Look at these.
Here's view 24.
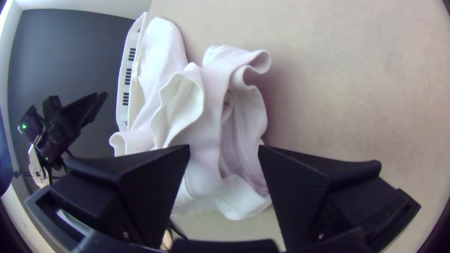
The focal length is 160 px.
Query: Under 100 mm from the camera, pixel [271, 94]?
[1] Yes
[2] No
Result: 2
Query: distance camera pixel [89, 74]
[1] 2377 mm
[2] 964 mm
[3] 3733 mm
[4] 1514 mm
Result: 2
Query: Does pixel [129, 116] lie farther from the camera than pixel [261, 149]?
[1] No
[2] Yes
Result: 2
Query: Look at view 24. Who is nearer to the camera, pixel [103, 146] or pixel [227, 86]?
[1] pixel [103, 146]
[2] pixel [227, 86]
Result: 2
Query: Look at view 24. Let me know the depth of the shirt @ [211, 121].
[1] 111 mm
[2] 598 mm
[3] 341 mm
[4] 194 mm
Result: 1
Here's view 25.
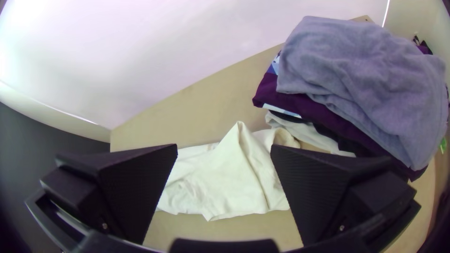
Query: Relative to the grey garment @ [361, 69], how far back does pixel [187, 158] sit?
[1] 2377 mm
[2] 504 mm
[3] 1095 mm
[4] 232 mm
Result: 4
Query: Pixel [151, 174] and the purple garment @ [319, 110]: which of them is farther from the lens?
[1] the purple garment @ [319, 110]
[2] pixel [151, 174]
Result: 1
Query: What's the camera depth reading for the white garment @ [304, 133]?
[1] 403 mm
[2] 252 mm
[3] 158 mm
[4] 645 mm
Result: 2
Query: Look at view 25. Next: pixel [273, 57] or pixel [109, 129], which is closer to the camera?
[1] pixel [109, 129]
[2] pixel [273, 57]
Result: 2
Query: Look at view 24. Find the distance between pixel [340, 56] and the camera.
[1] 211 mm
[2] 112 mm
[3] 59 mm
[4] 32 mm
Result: 2
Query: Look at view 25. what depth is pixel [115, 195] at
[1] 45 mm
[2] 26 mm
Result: 1
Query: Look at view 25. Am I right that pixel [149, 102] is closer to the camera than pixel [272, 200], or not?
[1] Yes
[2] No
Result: 2
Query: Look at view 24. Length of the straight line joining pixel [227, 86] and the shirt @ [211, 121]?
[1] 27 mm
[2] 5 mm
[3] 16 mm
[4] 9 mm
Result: 1
